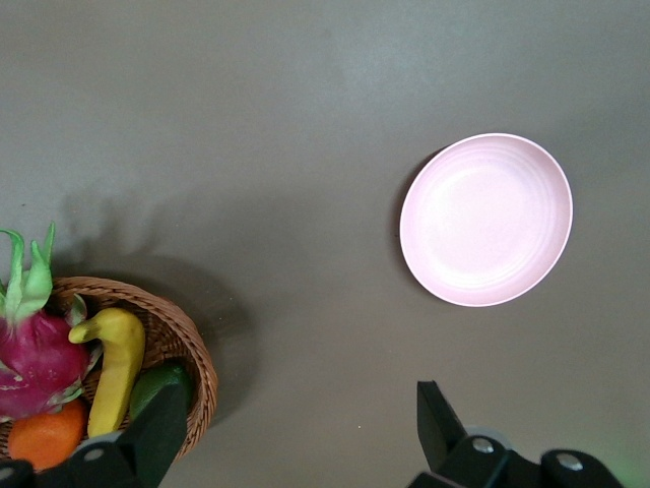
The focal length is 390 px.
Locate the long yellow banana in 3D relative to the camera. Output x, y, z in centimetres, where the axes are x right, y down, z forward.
[-20.9, 8.1, 38.6]
